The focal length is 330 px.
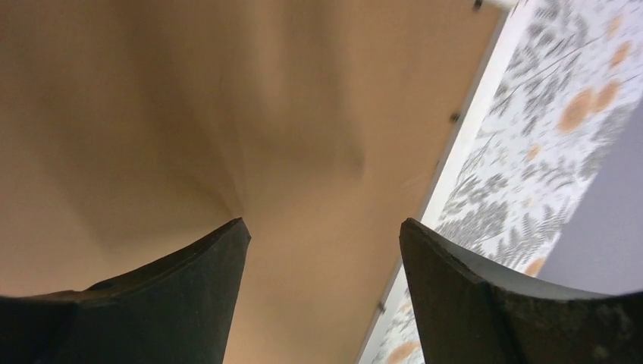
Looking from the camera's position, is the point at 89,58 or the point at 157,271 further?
the point at 89,58

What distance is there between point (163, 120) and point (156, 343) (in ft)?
0.291

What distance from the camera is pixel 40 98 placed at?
4.28 inches

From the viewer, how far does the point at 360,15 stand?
0.485ft

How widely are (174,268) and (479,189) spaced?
0.259 metres

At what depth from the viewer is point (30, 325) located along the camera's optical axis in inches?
1.77

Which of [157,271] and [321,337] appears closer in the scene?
[157,271]

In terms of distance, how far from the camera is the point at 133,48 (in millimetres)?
115

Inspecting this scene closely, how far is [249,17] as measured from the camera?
12.6 centimetres

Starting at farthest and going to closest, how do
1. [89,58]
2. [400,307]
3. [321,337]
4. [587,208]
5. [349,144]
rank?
[587,208] → [400,307] → [321,337] → [349,144] → [89,58]

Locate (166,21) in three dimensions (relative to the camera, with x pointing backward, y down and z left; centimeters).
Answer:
(-11.6, -5.8, 5.6)

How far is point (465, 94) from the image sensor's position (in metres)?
0.210

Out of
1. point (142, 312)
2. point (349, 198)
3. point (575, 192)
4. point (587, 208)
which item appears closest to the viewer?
point (142, 312)

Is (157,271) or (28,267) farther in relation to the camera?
(28,267)

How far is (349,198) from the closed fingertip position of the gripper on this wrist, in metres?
0.055

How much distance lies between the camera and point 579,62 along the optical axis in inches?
10.02

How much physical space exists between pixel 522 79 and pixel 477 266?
0.203m

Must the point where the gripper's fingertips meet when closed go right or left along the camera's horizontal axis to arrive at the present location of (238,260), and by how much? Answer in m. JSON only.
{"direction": "left", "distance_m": 0.035}

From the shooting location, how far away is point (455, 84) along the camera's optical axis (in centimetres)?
20.0

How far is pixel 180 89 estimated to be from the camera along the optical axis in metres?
0.128

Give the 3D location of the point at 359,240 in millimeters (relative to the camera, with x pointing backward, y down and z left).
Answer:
(-226, 38, -24)

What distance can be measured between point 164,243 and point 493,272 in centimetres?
13.7

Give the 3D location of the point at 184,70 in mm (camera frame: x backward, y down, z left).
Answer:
(-125, -44, 54)

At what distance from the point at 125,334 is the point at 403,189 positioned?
0.188 metres

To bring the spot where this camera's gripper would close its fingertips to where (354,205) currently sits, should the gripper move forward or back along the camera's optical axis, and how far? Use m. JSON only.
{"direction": "forward", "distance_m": 0.056}

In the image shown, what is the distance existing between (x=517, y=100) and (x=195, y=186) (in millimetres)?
233

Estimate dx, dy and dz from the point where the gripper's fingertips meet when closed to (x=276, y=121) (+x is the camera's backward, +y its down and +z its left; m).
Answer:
(-0.003, -0.048, 0.022)
